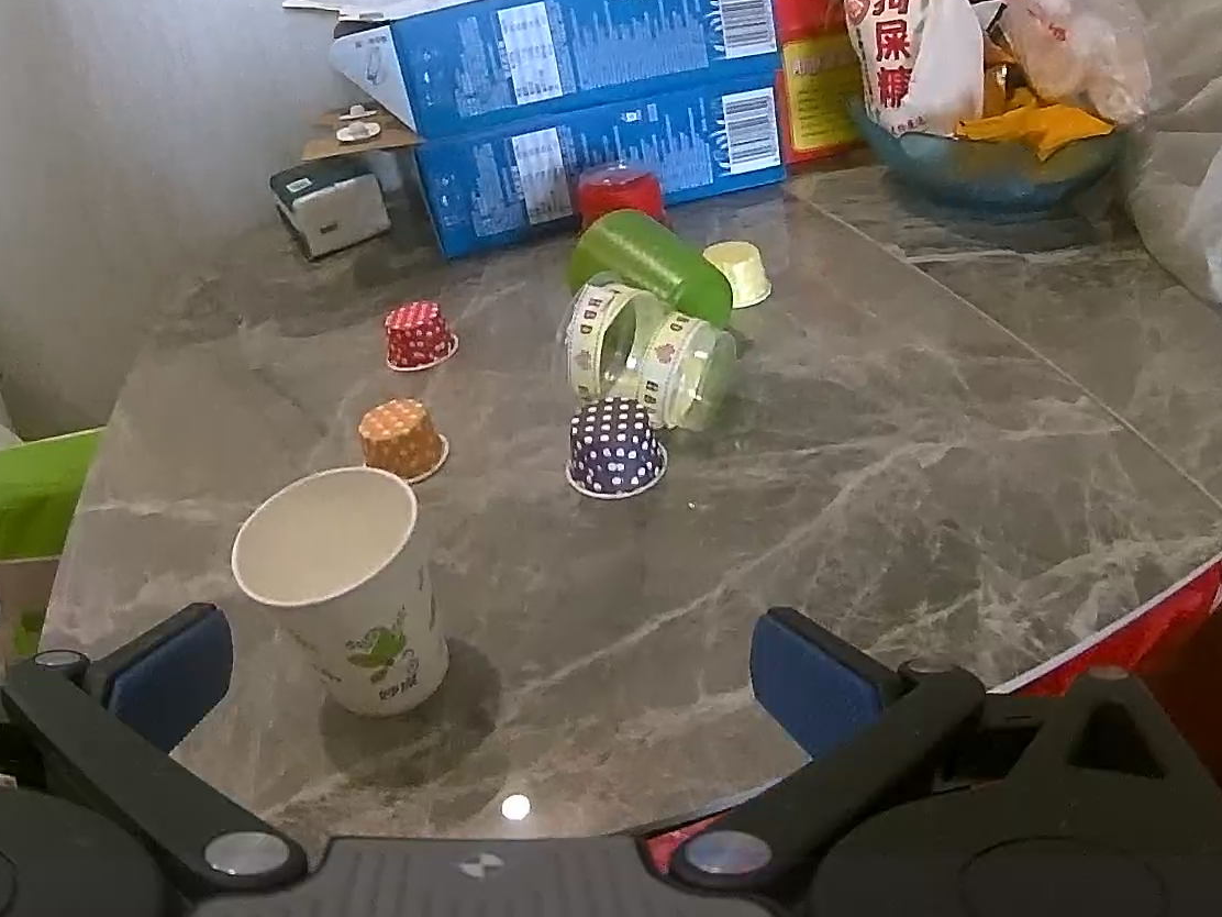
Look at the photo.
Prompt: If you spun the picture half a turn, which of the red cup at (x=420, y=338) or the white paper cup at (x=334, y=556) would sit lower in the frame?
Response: The red cup.

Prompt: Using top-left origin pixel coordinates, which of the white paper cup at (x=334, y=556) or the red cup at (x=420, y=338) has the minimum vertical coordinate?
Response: The red cup.

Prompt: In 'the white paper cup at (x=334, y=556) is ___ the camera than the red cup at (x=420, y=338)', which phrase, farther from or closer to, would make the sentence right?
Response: Closer to.

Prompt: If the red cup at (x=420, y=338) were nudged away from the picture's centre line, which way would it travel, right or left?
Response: Left.

